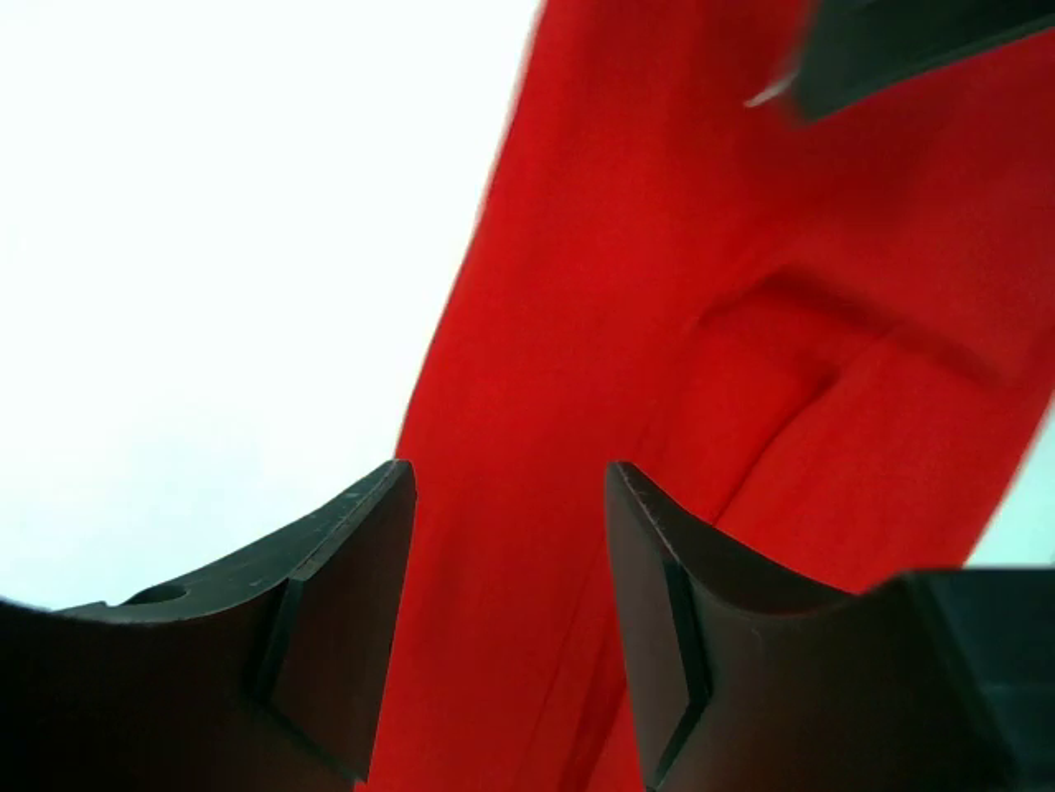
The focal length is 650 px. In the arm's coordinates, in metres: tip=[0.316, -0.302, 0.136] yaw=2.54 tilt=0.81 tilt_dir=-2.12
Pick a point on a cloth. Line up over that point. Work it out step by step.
Cloth: pixel (508, 497)
Going straight down, the gripper lands at: (538, 420)
Error right in the image: about -0.013 m
Error up in the image: about -0.033 m
Image right, in the arm's axes = (cos(yaw), sin(yaw)) = (cos(2.54), sin(2.54)) = (-0.824, 0.566)
Image up, in the arm's axes = (-sin(yaw), cos(yaw)) = (-0.566, -0.824)
Move = error right * image right + error up * image up = -0.013 * (-0.824, 0.566) + (-0.033) * (-0.566, -0.824) = (0.029, 0.020) m
New position = tip + move = (0.316, -0.302) + (0.029, 0.020) = (0.345, -0.282) m
Length of the move = sqrt(0.029^2 + 0.020^2) = 0.035 m
Lined up before the move (within 0.02 m)? 0.035 >= 0.02, so no
